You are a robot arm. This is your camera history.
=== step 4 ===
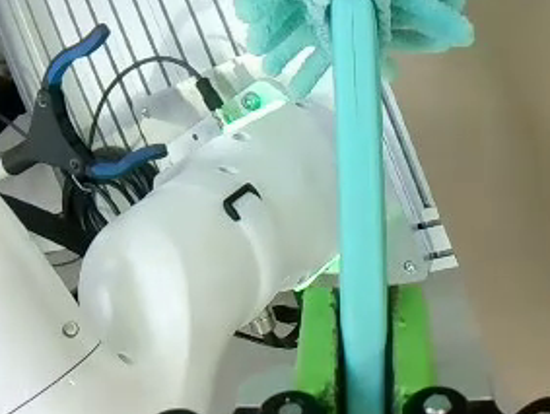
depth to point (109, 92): 720mm
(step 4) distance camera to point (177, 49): 663mm
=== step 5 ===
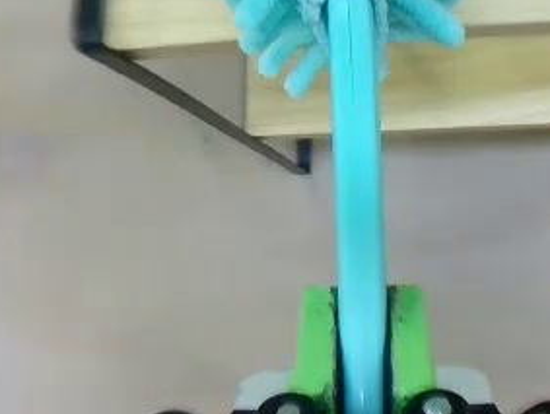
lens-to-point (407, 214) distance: 551mm
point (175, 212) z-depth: 613mm
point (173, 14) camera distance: 234mm
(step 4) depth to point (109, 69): 710mm
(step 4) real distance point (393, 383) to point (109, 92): 645mm
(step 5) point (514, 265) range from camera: 521mm
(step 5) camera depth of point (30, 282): 657mm
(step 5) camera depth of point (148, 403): 609mm
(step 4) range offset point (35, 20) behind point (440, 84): 331mm
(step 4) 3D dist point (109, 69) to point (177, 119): 106mm
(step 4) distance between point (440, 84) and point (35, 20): 512mm
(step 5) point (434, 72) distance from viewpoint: 390mm
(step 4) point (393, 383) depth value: 123mm
